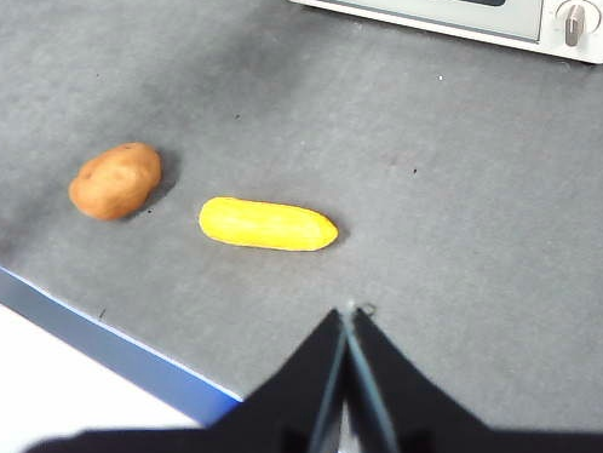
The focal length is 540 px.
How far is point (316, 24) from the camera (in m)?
0.648
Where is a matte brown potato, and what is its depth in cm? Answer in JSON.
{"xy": [115, 181], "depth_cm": 53.4}
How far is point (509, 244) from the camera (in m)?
0.474
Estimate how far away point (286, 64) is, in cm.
62.9
